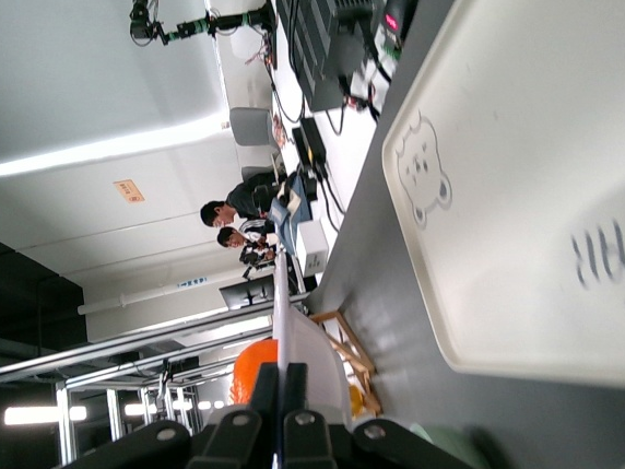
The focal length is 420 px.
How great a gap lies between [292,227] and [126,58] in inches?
81.67

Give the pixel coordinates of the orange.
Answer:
(254, 368)

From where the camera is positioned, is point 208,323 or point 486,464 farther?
point 208,323

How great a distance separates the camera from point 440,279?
451mm

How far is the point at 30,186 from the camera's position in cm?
333.5

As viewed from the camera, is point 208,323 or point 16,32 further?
point 16,32

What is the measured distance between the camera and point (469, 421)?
0.457m

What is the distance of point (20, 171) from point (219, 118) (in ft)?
5.109

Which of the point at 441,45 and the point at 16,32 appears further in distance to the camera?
the point at 16,32

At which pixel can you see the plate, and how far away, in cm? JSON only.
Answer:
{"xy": [305, 347], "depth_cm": 18.3}

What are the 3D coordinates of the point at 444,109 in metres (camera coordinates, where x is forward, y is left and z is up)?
(0.375, -0.115, 0.109)

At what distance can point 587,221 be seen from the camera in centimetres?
24.3

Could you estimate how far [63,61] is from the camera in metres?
2.532

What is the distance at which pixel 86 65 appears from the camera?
2597 mm

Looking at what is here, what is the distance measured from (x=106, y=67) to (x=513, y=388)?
9.759 ft

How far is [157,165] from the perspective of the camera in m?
3.555

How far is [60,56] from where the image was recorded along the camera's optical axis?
2500 mm

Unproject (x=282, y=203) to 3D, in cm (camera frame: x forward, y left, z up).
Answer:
(128.0, 9.1, 9.2)

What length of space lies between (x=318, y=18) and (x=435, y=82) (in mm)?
217
